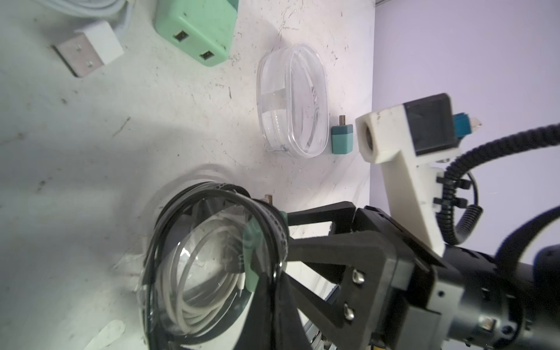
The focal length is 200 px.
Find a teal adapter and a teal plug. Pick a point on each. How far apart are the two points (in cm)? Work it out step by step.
Teal adapter: at (195, 24), depth ≈ 11.0 cm
Teal plug: at (341, 131), depth ≈ 33.3 cm
Gap across the image ≈ 15.7 cm
Depth gap = 33.3 - 11.0 = 22.3 cm
Total distance = √(gap across the image² + depth gap²) = √(15.7² + 22.3²) = 27.3 cm
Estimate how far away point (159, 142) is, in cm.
12.1
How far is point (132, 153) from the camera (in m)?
0.11
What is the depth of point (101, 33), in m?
0.09
